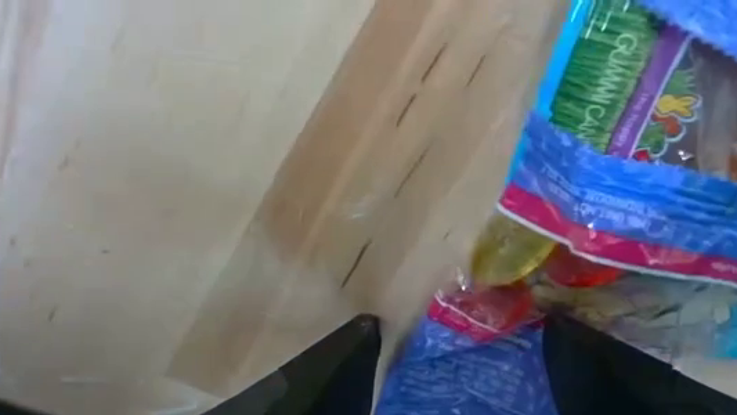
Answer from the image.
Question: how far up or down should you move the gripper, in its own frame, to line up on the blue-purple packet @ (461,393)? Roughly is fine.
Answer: Looks like 17 mm down.

